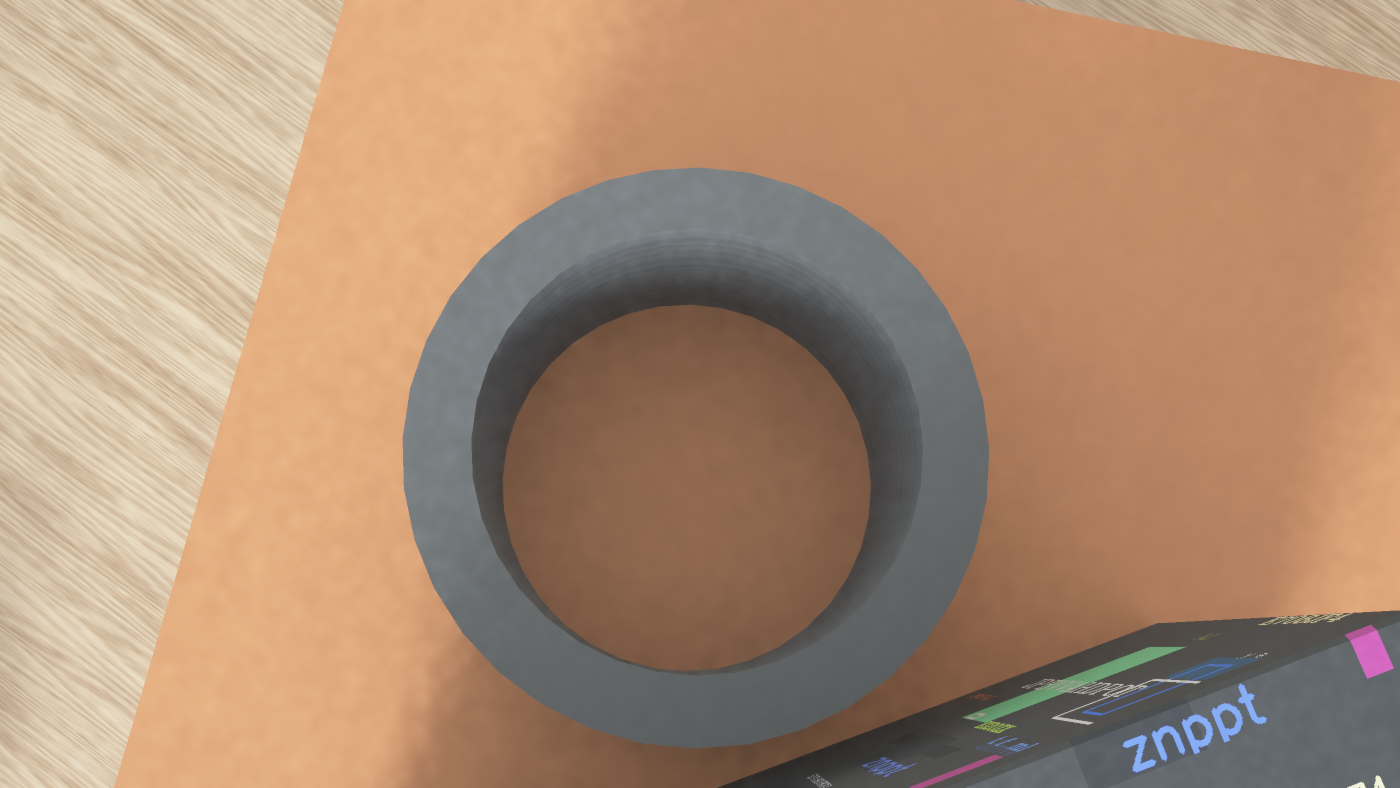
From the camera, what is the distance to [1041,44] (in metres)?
0.28

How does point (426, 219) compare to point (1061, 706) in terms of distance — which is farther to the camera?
point (426, 219)

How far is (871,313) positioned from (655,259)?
4.2 cm

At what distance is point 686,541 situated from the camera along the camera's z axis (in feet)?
0.82

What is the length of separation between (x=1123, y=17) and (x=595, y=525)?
0.67 m

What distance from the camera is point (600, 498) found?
0.826 feet

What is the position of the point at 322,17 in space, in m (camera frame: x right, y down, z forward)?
(-0.234, -0.233, 0.759)

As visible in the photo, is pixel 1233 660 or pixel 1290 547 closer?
pixel 1233 660

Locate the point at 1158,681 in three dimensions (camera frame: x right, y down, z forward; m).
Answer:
(0.068, 0.043, 0.183)

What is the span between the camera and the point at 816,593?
0.25 meters

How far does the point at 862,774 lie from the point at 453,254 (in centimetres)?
13.6

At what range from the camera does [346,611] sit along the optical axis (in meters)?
0.24

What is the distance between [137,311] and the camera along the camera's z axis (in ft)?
2.35

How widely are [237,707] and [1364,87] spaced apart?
278 millimetres

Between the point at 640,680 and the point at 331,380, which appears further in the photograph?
the point at 331,380

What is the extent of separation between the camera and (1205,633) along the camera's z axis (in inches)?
8.41

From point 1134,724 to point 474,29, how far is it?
197 millimetres

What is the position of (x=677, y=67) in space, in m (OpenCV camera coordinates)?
(-0.005, -0.072, 0.272)

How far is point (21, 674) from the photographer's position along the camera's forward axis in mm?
672

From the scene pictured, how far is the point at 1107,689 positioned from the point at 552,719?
10.7 cm

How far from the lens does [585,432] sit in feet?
0.83
